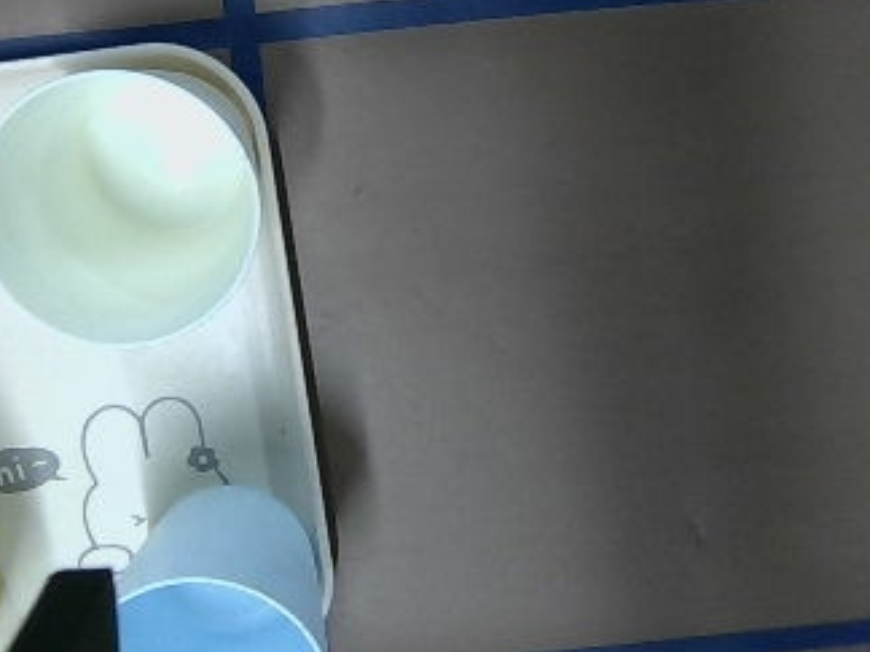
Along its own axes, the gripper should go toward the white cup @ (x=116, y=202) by 4.5 in to the left and 0.4 in up.
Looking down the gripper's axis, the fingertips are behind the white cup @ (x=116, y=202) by 10.2 in.
